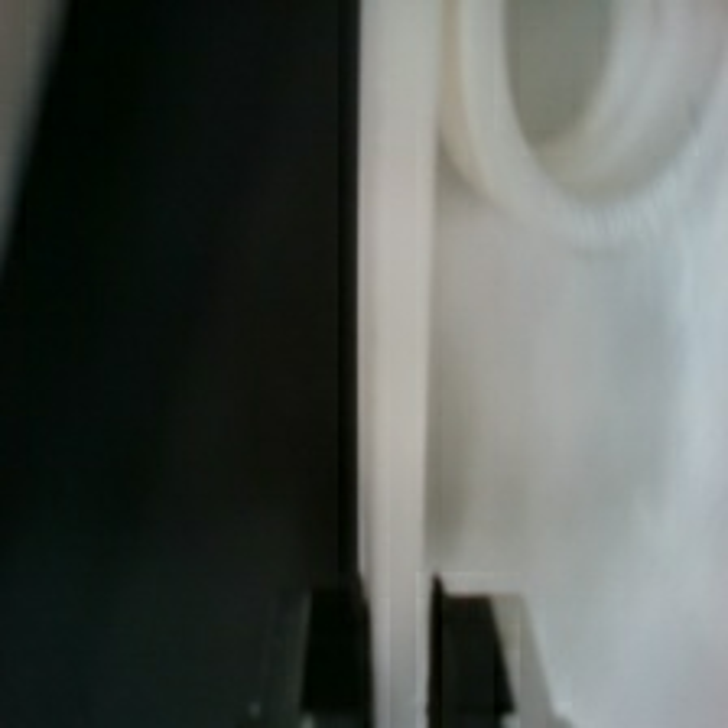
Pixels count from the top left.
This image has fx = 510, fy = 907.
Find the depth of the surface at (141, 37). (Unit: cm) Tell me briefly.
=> About 9.4 centimetres.
